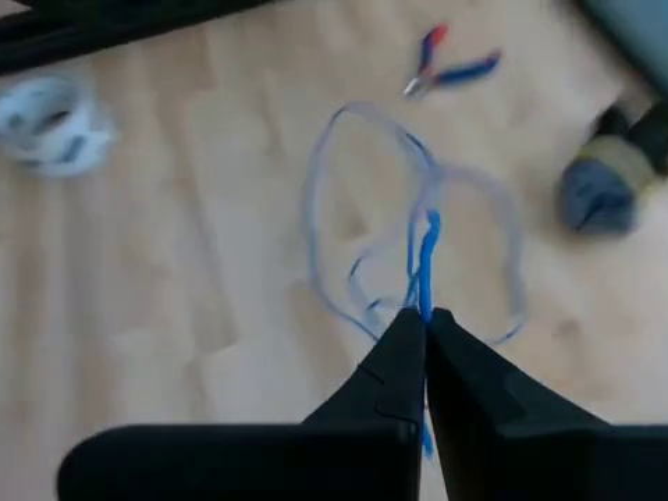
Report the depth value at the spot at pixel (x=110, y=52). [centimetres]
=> Looks like 53.5 cm.
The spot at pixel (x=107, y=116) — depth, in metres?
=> Maybe 0.489 m.
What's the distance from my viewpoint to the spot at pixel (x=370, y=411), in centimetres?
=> 6.1 cm from the camera.
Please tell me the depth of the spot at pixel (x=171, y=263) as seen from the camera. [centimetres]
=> About 40.2 cm.
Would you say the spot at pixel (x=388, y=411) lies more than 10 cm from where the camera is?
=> no
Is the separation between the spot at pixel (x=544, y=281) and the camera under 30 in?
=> yes
